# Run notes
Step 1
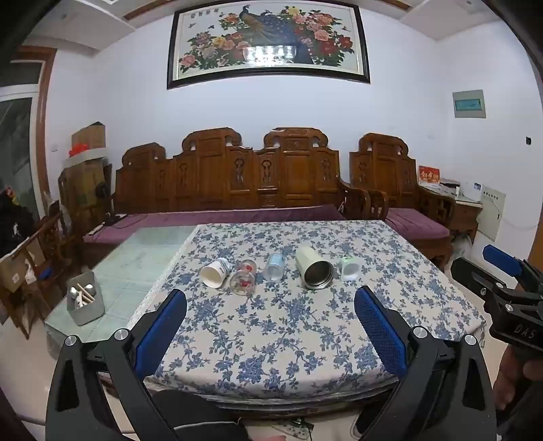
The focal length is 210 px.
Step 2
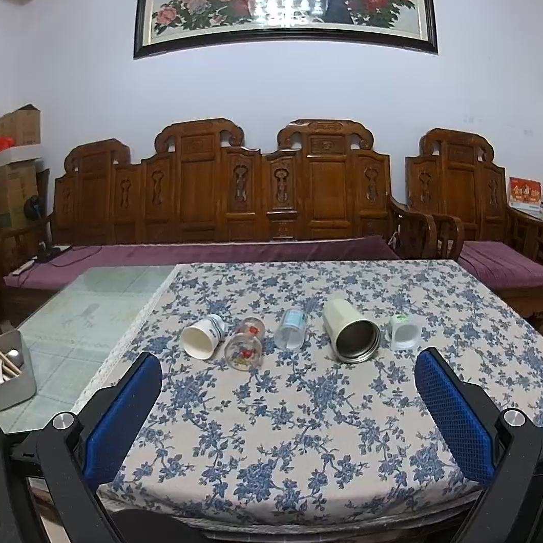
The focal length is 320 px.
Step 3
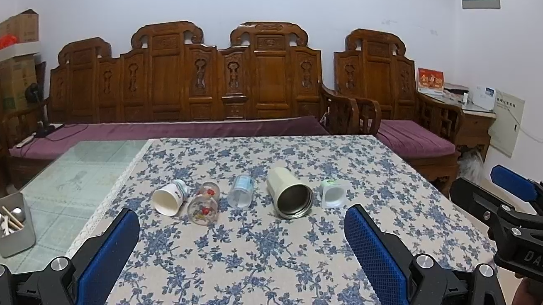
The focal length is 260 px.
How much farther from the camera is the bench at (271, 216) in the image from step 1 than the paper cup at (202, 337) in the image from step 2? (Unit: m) 0.901 m
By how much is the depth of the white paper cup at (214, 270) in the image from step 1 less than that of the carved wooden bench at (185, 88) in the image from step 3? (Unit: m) 1.120 m
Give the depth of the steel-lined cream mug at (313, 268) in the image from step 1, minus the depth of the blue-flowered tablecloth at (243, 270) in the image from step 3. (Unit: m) 0.134 m
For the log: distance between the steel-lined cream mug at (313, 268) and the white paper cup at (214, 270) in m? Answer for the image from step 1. approx. 0.274 m
